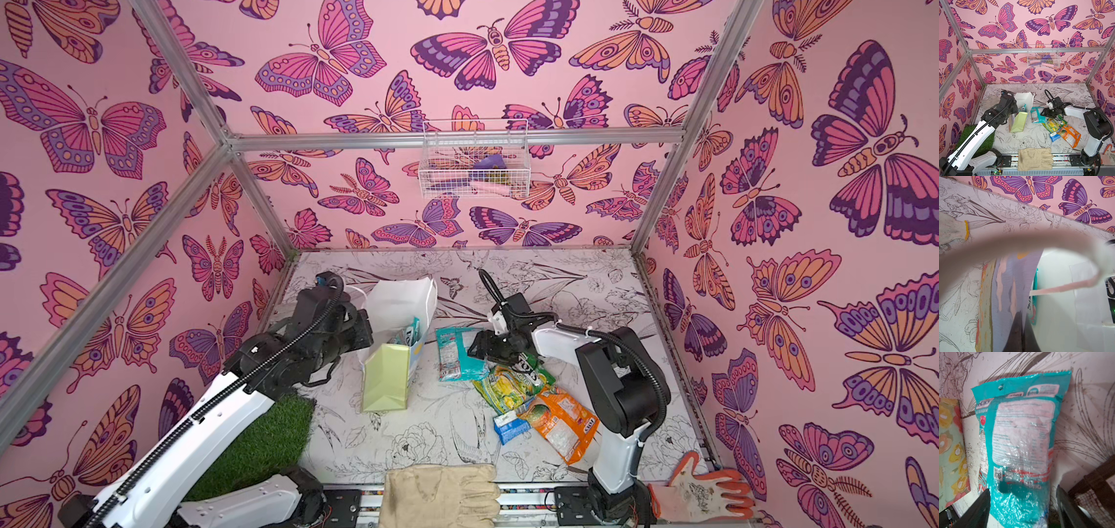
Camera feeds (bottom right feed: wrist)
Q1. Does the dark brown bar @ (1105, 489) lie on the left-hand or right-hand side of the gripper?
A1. Right

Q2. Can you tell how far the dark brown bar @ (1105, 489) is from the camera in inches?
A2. 2.8 inches

